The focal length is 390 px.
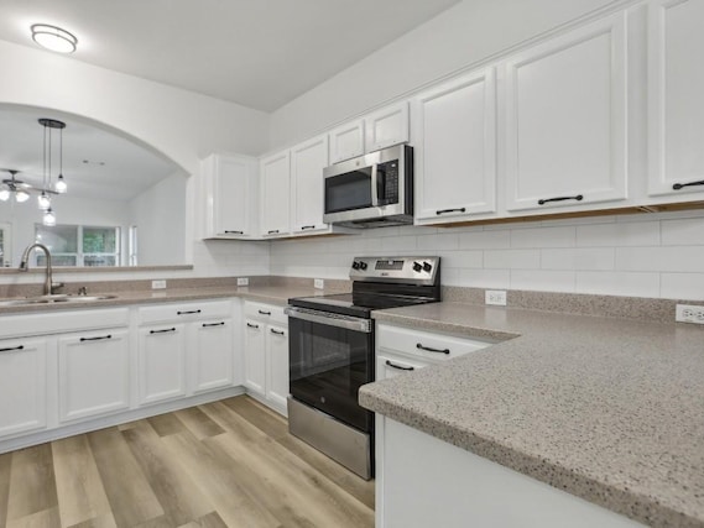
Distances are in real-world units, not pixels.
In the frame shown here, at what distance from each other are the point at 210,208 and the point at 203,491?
228 centimetres

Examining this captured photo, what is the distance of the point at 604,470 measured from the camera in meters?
0.48

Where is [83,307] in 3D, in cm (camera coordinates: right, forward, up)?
(-173, 252, -28)

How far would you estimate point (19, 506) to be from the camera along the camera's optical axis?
182 cm

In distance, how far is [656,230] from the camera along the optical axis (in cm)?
164

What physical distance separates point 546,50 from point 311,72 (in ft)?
6.85

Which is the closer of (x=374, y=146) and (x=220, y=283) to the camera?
(x=374, y=146)

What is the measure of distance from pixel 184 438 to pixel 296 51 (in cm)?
282

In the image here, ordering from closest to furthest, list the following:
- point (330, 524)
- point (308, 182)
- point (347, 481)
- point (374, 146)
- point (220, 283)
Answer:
point (330, 524), point (347, 481), point (374, 146), point (308, 182), point (220, 283)

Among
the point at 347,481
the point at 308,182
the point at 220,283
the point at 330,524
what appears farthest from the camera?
the point at 220,283

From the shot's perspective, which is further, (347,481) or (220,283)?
(220,283)

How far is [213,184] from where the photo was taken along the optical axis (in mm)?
3422

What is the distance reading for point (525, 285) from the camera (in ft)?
6.72

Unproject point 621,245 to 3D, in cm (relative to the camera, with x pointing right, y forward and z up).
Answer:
(120, 173, 8)

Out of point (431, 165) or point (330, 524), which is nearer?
point (330, 524)

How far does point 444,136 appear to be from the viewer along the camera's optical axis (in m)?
2.07

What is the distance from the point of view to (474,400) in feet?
2.34

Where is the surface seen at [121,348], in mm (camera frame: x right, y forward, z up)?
(-1574, 2680, -576)

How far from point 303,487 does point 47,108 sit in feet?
10.2

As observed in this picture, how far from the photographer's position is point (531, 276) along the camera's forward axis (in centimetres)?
202

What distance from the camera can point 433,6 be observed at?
7.97ft

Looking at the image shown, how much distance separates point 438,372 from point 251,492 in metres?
1.51

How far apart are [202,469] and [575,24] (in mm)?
2777
